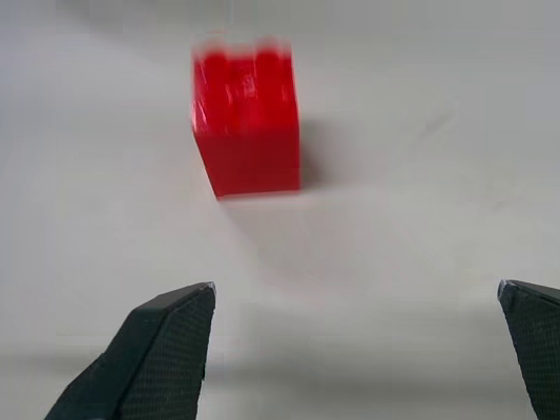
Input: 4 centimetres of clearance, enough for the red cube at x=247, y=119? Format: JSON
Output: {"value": true}
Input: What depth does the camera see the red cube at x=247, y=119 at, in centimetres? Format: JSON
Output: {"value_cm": 11.5}
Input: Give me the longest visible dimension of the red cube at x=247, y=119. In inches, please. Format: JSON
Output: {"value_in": 1.7}
